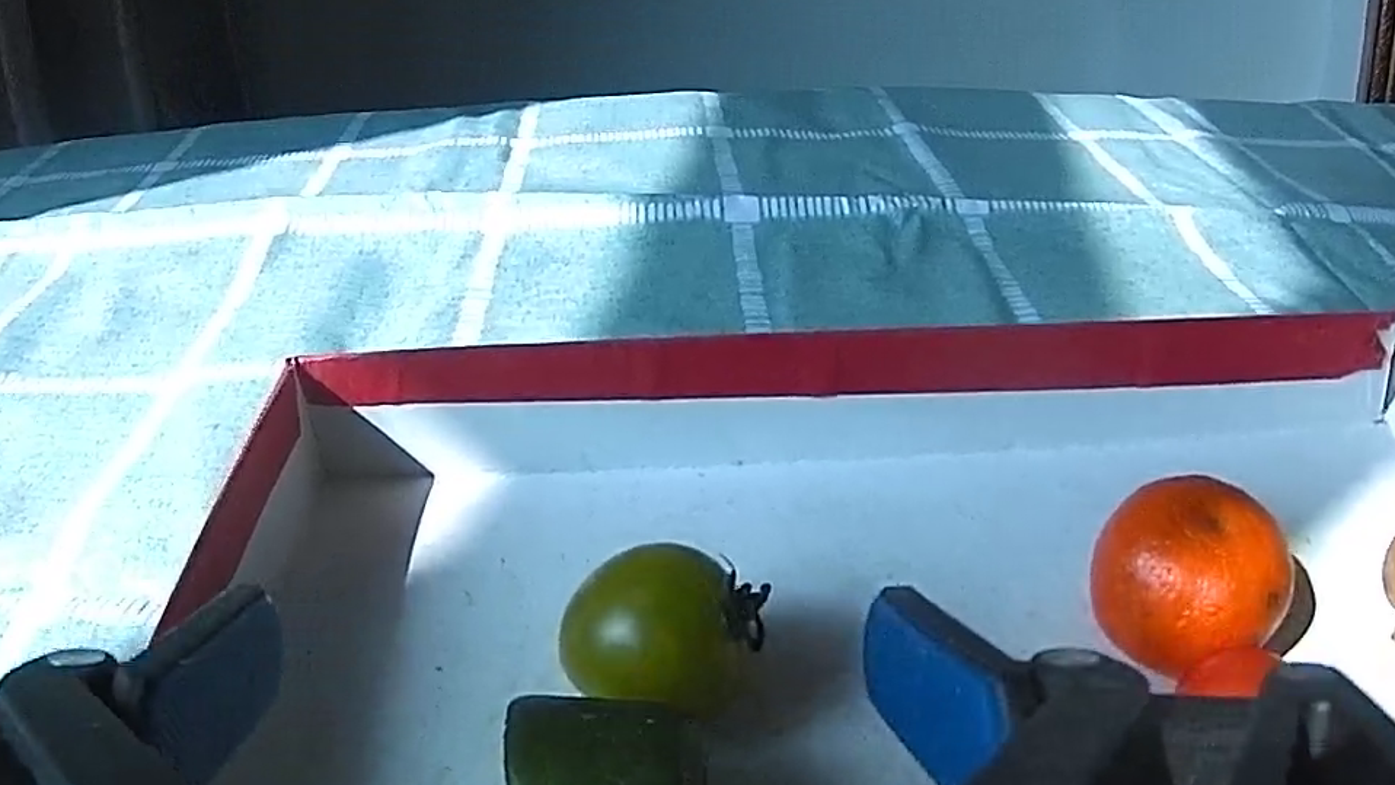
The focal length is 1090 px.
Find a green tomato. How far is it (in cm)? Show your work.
Pixel: (653, 632)
Edge pixels: (565, 608), (757, 643)
Apparent size = √((757 - 565)² + (643 - 608)²) = 195 px
Physical size ≈ 3.6 cm
Depth = focal length · physical size / apparent size = 1090 · 3.6 / 195 = 20.1 cm
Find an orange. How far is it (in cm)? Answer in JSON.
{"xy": [1191, 596], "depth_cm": 18.0}
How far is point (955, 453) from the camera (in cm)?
26.4
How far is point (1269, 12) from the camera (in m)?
0.87
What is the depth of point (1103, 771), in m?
0.07
